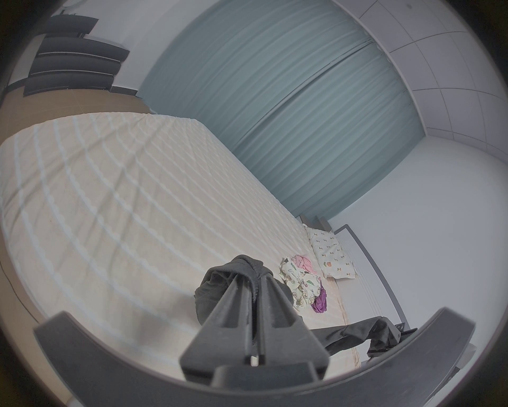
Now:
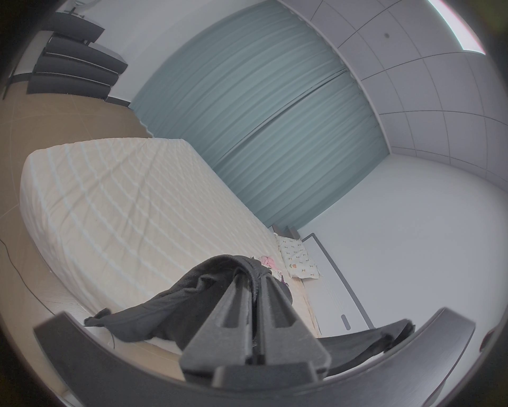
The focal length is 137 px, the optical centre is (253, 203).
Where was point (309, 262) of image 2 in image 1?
[345, 259]
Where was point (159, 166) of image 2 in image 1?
[161, 144]
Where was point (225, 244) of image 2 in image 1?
[251, 244]
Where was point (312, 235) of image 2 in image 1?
[345, 227]
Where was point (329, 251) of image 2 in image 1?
[366, 246]
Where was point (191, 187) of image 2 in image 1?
[204, 170]
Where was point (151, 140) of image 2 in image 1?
[152, 116]
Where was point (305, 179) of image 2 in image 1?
[337, 162]
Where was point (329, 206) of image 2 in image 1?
[363, 194]
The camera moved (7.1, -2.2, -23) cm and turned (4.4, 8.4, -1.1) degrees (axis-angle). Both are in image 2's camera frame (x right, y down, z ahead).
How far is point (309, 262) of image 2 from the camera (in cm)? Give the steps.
In image 1: (345, 259)
Lens distortion: too large to triangulate
Estimated depth ~ 145.4 cm
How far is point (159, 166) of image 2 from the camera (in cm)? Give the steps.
In image 1: (161, 144)
Lens distortion: too large to triangulate
Estimated depth ~ 70.8 cm
